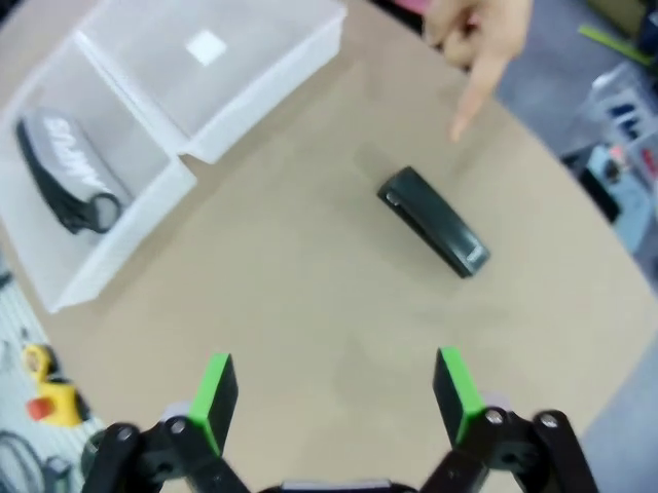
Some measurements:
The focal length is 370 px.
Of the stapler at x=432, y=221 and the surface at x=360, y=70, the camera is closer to the stapler at x=432, y=221.
